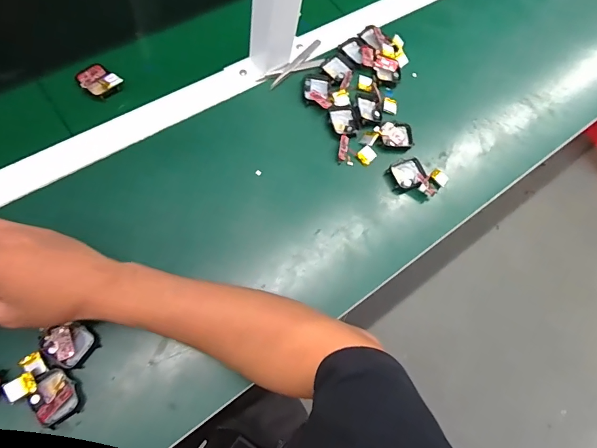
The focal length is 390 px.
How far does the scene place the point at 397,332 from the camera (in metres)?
1.169

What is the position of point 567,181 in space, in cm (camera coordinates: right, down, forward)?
(94.4, -15.0, 138.0)

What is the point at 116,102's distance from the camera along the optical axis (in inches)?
19.27

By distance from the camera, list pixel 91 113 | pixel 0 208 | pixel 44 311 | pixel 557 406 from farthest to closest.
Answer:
pixel 557 406 → pixel 91 113 → pixel 0 208 → pixel 44 311

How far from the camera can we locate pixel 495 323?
1.210 m

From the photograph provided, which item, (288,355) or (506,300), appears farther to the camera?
(506,300)

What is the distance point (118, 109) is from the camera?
1.612ft

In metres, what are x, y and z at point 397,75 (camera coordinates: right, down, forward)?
(0.137, -0.205, 0.543)

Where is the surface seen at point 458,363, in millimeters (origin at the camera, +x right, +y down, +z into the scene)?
(488, 426, 1201)

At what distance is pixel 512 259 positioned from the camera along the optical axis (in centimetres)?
124.8

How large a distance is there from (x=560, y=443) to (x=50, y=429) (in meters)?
1.291

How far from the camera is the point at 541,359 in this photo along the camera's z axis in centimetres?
117.4

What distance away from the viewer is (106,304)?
13.02 inches

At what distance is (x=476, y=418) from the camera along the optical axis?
1164 millimetres

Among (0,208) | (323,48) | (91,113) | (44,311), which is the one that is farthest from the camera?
(323,48)

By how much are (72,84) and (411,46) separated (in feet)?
1.488

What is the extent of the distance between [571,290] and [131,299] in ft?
4.361

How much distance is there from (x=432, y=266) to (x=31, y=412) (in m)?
1.065

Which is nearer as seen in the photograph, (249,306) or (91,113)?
(249,306)

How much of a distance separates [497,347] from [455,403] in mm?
211

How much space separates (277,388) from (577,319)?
1.215 meters

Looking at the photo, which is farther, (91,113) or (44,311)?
(91,113)

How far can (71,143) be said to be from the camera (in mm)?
440
